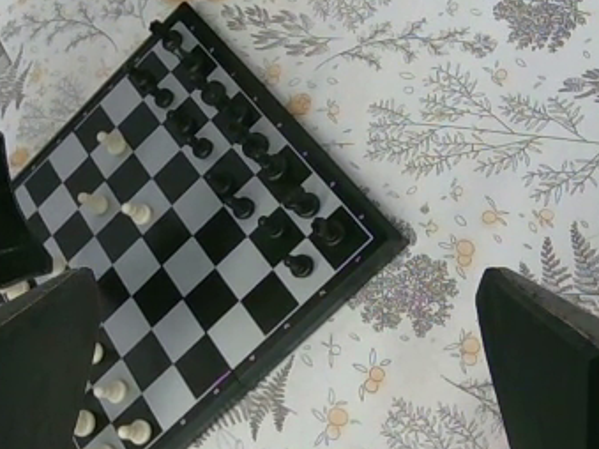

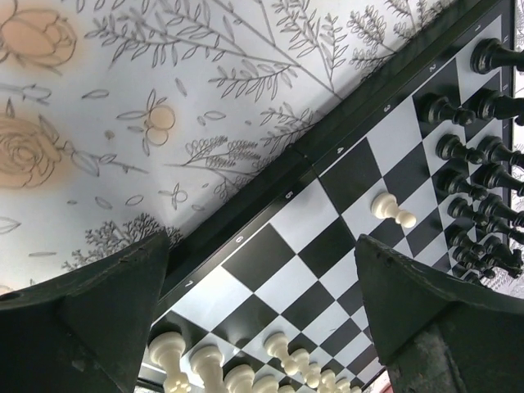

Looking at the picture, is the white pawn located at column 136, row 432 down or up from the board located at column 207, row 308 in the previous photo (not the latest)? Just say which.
down
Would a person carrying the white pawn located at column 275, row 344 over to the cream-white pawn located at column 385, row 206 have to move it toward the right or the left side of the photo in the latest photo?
right
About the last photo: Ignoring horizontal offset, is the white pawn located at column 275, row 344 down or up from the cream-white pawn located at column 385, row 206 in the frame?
down
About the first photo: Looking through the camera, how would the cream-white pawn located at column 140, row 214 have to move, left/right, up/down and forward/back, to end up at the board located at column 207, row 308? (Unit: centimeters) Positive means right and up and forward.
(+5.6, -6.3, -4.4)
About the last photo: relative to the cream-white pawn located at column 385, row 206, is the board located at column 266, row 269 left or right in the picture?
left
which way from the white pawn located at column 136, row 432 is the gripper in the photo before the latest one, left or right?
right
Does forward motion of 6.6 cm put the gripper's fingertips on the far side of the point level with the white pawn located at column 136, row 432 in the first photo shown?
no
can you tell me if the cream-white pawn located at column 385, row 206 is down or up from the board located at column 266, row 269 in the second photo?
up
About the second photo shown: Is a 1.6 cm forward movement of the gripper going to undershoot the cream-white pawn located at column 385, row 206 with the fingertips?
yes
